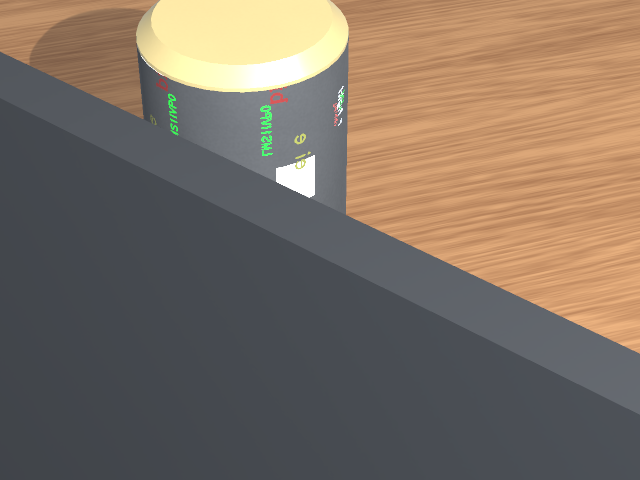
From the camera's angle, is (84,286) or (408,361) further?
(84,286)

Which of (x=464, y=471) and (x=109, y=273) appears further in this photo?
(x=109, y=273)

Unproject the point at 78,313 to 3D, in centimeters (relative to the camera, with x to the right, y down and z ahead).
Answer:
(-4.7, 1.4, 27.2)

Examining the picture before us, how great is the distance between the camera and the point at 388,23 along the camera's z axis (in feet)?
1.976

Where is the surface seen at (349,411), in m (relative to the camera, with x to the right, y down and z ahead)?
(0.005, 0.029, 0.232)

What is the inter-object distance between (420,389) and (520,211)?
11.46 inches

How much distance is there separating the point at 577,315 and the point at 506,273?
30 mm

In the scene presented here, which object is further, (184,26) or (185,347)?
(184,26)

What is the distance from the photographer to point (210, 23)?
342 millimetres

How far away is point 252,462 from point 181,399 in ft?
0.060

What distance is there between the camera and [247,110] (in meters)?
0.330

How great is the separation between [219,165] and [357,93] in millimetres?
331

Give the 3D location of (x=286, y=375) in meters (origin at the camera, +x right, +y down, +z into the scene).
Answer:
(-0.006, 0.023, 0.238)

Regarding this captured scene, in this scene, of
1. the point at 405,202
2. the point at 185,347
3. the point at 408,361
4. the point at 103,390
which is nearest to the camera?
the point at 408,361

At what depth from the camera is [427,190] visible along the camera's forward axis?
510mm

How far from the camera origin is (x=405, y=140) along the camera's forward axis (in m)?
0.535

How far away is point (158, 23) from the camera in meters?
0.342

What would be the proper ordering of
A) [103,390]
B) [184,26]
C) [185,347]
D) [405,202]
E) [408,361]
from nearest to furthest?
[408,361]
[185,347]
[103,390]
[184,26]
[405,202]

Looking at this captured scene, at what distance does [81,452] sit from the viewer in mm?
303

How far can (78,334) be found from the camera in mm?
277

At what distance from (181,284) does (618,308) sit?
0.250m

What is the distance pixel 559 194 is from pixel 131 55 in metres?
0.192

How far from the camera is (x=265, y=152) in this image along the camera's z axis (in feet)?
1.112
